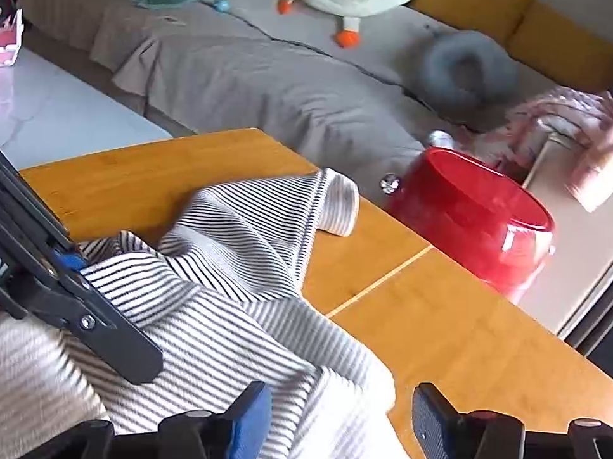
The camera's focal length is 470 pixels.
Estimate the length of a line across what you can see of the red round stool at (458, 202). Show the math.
True span ≈ 23.5 cm
Edge pixels: (410, 167), (544, 264)
Span in pixels = √((544 - 410)² + (264 - 167)²) = 165 px
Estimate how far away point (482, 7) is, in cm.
139.6
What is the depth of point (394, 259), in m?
0.44
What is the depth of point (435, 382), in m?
0.33
